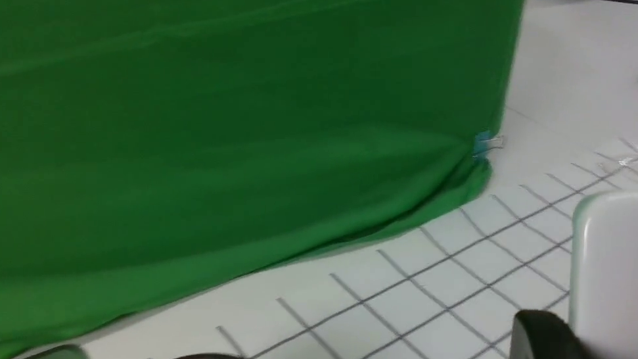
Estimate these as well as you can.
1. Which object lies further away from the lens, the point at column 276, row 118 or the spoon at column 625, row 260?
point at column 276, row 118
